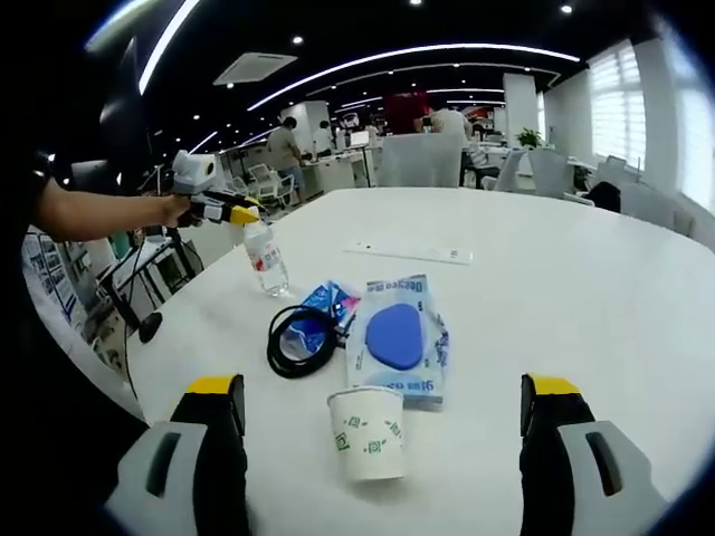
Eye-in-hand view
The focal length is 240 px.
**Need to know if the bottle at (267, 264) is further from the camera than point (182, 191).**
Yep

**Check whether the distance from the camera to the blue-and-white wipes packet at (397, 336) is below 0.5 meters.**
Yep

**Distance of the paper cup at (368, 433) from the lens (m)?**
0.173 meters

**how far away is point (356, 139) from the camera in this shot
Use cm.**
375.1 centimeters

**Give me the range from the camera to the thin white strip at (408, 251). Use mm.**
546 millimeters

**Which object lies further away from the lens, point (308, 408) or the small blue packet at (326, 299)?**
The small blue packet at (326, 299)

